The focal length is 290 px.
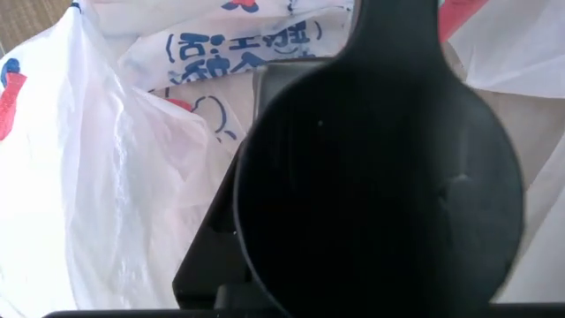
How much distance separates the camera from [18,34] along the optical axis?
0.192m

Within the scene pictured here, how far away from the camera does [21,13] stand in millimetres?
195

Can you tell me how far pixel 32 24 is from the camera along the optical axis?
0.193 m
